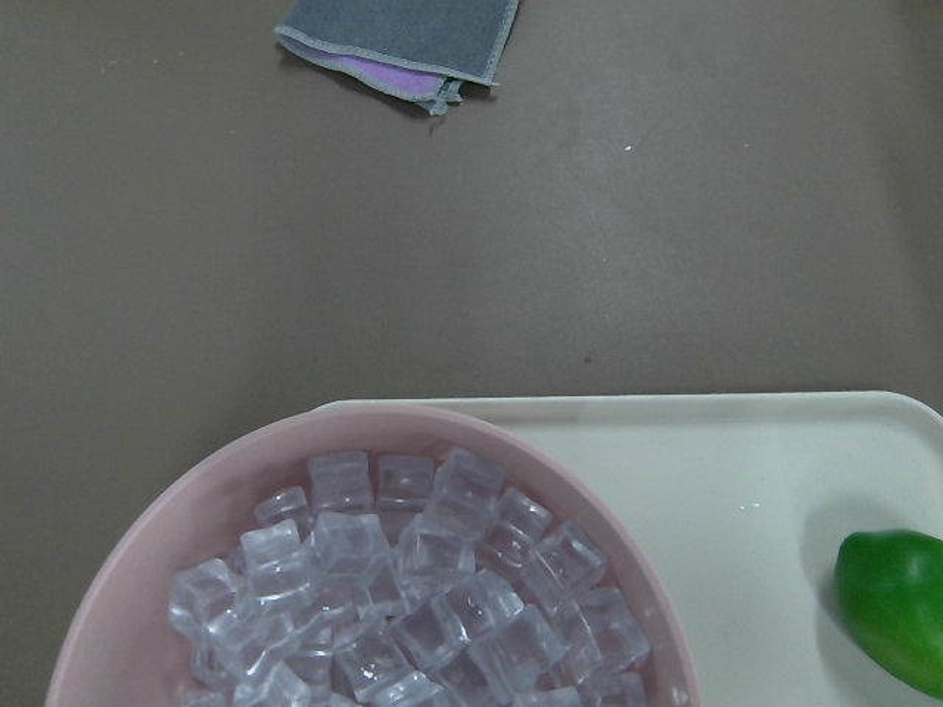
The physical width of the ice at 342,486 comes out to 22 millimetres.
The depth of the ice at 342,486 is 256 millimetres.
